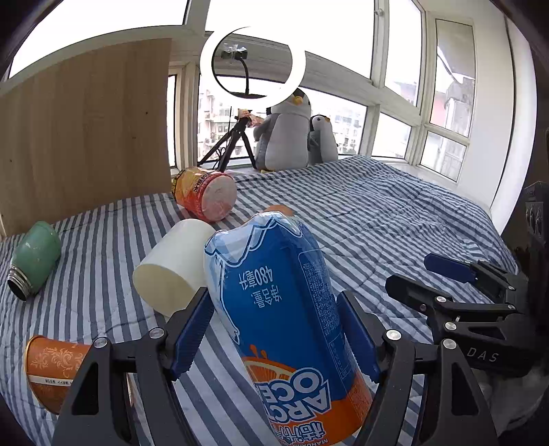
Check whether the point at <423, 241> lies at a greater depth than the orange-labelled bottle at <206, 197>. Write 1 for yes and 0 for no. 1
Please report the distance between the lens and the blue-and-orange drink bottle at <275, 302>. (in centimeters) About 8.1 cm
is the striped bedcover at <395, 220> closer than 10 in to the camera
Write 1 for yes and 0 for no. 0
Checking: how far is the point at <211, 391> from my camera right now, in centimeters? About 13.0 cm
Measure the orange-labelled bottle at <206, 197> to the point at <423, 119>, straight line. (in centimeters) About 175.9 cm
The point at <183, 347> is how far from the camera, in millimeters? About 71 mm
